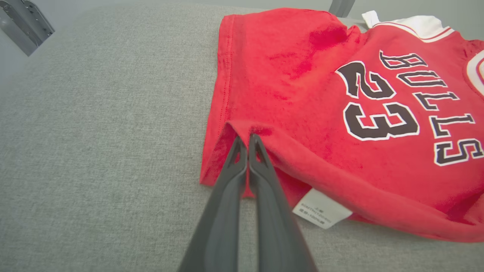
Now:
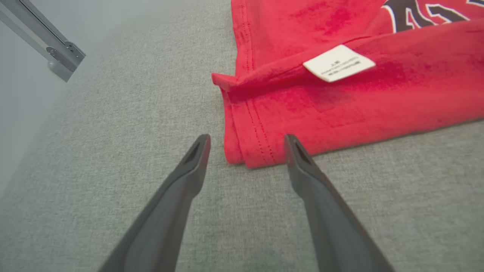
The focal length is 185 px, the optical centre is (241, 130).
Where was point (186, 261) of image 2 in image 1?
[145, 252]
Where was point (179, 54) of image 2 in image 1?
[161, 62]
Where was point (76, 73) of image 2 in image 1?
[42, 49]
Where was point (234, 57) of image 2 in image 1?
[214, 79]
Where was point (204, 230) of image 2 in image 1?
[165, 227]
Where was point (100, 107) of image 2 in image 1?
[71, 96]
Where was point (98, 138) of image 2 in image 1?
[67, 129]
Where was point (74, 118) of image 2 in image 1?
[39, 102]
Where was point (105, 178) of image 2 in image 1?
[71, 171]
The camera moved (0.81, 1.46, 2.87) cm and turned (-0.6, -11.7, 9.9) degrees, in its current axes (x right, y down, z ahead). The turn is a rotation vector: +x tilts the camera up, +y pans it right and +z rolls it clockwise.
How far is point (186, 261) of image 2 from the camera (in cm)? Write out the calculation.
Match in image 1: (145, 252)
Lens distortion: small
With the camera's turn undone = (145, 252) rotated by (0.6, 11.7, -9.9) degrees = (209, 252)
Disparity in x = 209 - 186 = 23 px
Pixels from centre = 209 - 241 = -32 px
Depth = (focal length · move right - pixels from centre · move ahead) / disparity = (185 · 0.81 - (-32) · 2.87) / 23 = (149.85 - (-91.84)) / 23 = 241.69 / 23 = 10.5 cm
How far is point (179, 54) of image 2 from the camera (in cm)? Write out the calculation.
Match in image 1: (161, 62)
Lens distortion: small
With the camera's turn undone = (161, 62) rotated by (0.6, 11.7, -9.9) degrees = (193, 75)
Disparity in y = 75 - 54 = 21 px
Pixels from centre = 75 - 130 = -55 px
Depth = (focal length · move down - pixels from centre · move ahead) / disparity = (185 · 1.46 - (-55) · 2.87) / 21 = (270.1 - (-157.85)) / 21 = 427.95 / 21 = 20.4 cm
